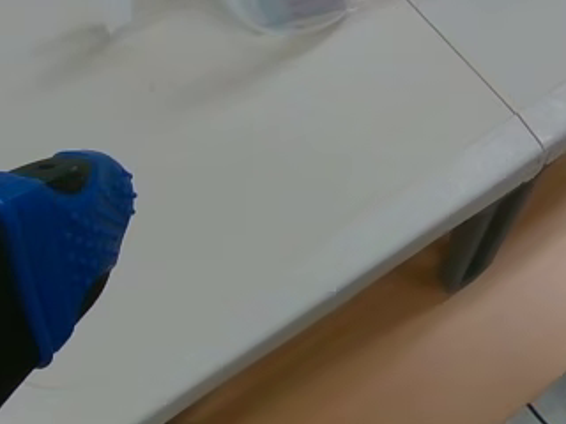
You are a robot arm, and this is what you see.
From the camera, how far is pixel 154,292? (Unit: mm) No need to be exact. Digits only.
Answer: 309
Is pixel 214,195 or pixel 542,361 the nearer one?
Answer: pixel 214,195
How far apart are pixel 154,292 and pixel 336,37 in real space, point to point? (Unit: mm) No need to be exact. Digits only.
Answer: 156
